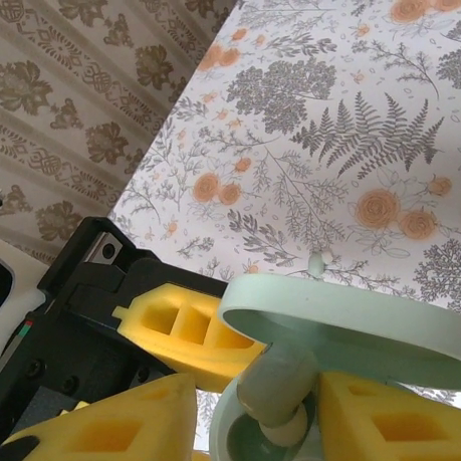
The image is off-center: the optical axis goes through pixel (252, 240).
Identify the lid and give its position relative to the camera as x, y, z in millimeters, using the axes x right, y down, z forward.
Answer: (41, 28, 94)
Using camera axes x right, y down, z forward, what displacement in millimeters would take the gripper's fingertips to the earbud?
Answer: (4, -4, -9)
